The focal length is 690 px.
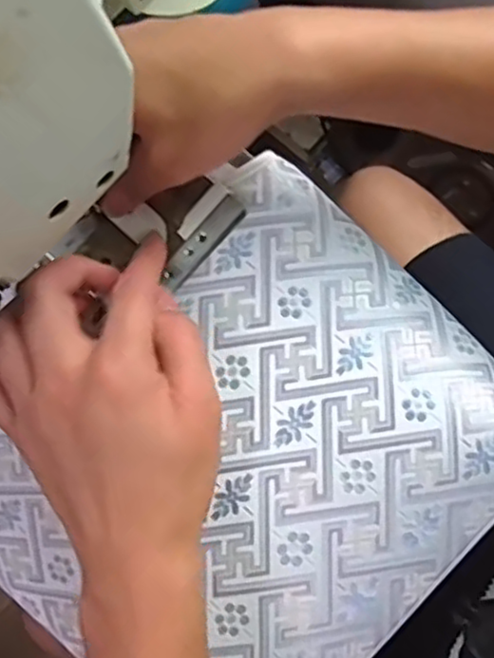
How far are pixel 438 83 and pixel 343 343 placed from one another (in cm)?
14.2

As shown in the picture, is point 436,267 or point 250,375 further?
point 436,267

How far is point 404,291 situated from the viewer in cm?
38.2

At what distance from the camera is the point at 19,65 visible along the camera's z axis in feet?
0.598

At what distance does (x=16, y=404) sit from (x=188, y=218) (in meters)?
0.128

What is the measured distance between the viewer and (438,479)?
36.2 centimetres

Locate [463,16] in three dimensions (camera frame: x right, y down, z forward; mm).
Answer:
(97, -141, 294)

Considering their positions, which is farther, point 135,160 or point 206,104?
point 135,160

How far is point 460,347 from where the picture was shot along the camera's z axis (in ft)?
1.245

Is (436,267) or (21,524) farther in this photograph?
(436,267)

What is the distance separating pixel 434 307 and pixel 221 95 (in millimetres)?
175

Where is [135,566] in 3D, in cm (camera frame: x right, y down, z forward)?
(-4.8, 10.2, 31.0)

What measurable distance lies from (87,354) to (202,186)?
0.383 feet

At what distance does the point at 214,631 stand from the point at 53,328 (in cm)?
18.3

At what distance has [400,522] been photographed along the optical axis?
365 mm

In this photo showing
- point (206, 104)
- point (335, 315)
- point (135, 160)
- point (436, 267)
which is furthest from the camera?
point (436, 267)

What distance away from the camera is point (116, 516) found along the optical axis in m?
0.311

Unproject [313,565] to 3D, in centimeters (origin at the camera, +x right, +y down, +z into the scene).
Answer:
(3.5, 12.2, 36.7)

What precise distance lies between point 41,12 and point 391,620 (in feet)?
1.096

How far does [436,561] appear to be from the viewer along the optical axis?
36.6cm

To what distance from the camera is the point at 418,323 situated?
1.233 feet

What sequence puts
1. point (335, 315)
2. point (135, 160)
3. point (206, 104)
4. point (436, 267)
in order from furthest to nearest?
point (436, 267) → point (335, 315) → point (135, 160) → point (206, 104)

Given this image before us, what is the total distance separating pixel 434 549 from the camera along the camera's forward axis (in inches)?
14.41
